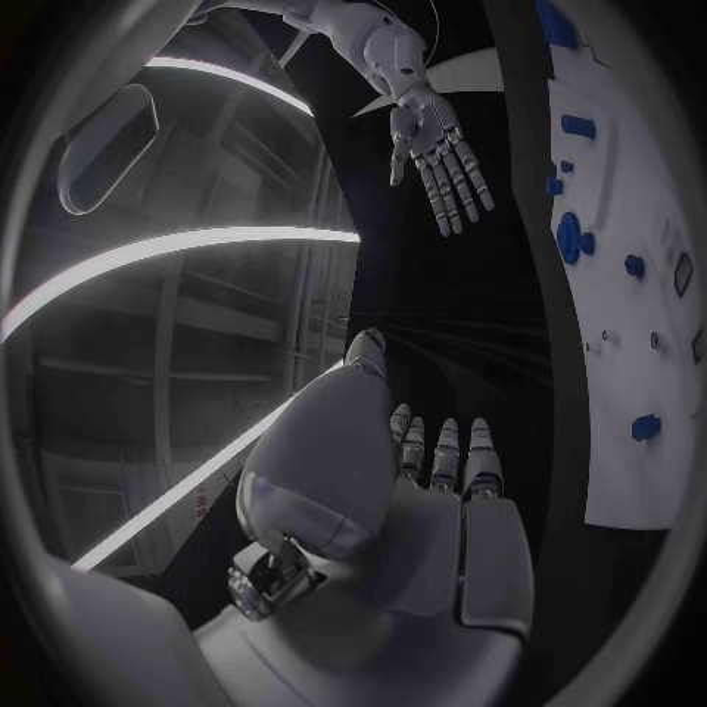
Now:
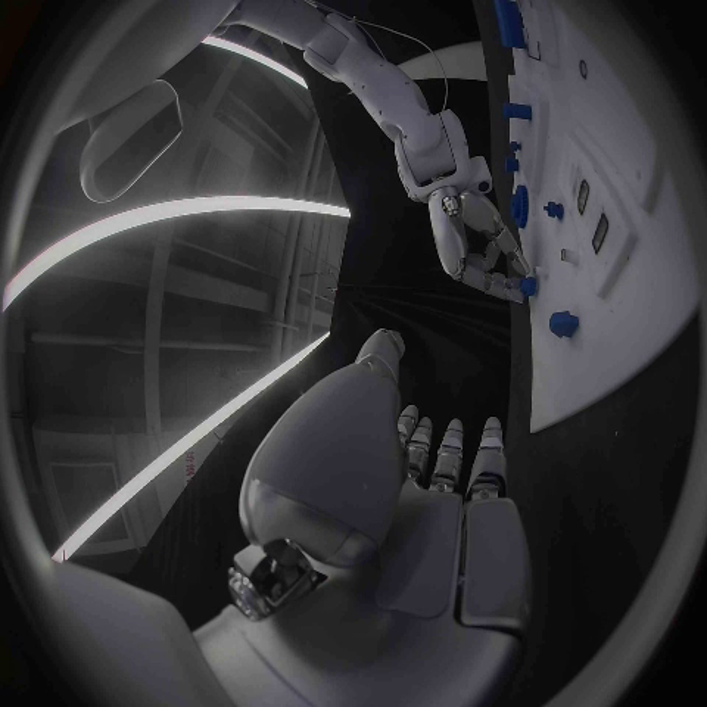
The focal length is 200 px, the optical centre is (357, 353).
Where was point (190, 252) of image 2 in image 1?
[200, 282]
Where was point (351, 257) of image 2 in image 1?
[363, 284]
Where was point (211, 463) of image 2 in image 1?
[221, 505]
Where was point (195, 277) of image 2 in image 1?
[204, 308]
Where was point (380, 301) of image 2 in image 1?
[395, 330]
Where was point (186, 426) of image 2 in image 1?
[197, 456]
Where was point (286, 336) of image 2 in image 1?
[298, 365]
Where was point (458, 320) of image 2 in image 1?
[479, 347]
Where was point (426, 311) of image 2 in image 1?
[444, 339]
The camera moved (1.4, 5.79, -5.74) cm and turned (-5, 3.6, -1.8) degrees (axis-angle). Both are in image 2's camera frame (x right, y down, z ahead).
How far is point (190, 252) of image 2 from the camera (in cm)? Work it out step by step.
Same point in image 1: (200, 282)
Lens distortion: too large to triangulate
Depth ≈ 154.0 cm
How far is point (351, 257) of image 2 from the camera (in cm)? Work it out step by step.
Same point in image 1: (363, 284)
Lens distortion: too large to triangulate
Depth ≈ 142.6 cm
